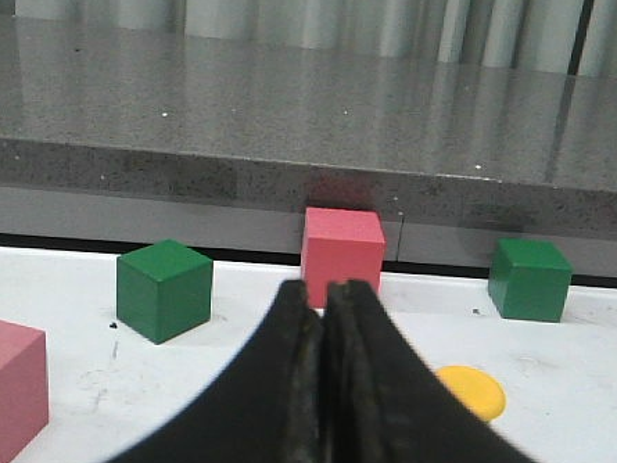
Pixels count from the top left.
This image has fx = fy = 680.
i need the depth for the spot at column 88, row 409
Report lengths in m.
0.404 m

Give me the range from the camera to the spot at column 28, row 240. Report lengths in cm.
58.8 cm

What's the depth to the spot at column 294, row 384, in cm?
8.7 cm

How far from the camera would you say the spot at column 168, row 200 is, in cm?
57.2 cm

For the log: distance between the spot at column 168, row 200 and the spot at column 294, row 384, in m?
0.501 m

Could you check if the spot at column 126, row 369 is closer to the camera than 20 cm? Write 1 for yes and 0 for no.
0

